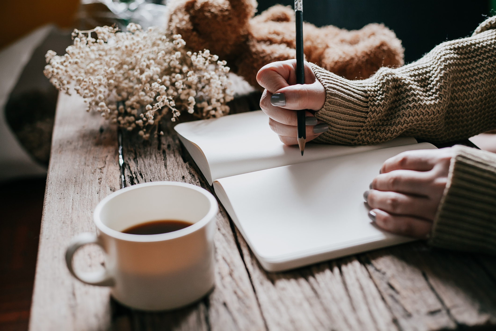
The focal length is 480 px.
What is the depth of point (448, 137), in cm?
46.5
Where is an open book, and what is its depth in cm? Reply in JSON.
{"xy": [292, 190], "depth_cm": 38.6}
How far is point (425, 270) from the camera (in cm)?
32.3
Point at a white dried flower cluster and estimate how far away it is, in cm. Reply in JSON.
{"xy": [140, 76], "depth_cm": 50.5}
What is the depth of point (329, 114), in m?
0.443
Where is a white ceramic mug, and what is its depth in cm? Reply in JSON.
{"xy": [154, 253], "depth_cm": 28.7}
